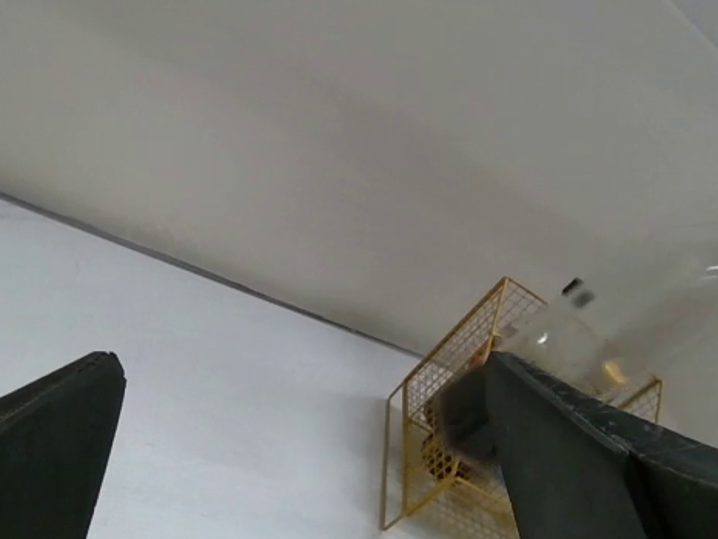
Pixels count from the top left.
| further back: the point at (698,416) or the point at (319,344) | point at (698,416) |
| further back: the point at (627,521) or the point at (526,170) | point at (526,170) |
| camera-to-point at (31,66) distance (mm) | 598 |
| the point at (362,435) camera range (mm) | 721 |
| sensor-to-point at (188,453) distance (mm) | 553 |
